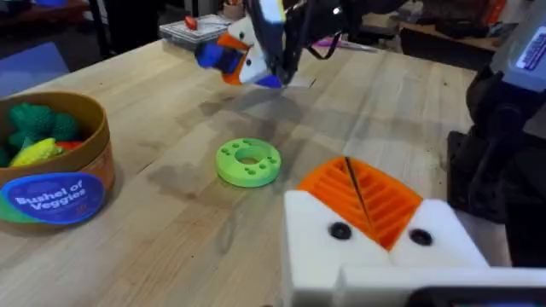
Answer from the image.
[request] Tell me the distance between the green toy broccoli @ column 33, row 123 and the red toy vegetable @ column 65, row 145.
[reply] roughly 0.036 metres
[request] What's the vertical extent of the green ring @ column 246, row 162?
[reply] roughly 0.021 metres
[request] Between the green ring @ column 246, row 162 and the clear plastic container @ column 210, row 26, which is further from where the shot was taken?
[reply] the clear plastic container
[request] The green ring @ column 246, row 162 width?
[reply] roughly 0.086 metres
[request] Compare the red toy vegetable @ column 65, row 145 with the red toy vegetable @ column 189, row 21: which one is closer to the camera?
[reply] the red toy vegetable @ column 65, row 145
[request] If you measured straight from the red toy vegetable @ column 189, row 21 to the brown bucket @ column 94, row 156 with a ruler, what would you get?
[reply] roughly 0.591 metres
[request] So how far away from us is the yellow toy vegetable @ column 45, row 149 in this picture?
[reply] roughly 0.269 metres
